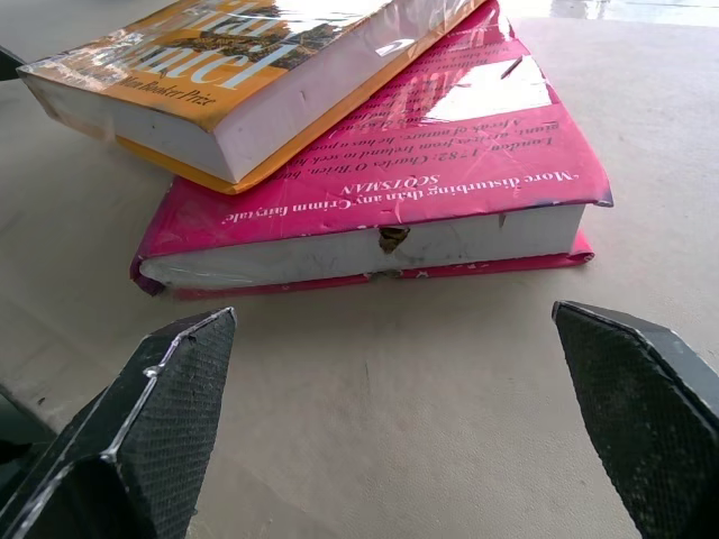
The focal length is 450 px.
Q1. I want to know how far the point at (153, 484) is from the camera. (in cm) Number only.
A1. 6

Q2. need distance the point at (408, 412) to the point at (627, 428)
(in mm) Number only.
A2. 64

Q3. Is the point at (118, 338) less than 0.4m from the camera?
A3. yes

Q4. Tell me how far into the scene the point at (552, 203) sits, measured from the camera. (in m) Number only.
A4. 0.14

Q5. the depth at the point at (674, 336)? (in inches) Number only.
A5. 3

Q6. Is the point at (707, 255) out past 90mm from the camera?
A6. yes

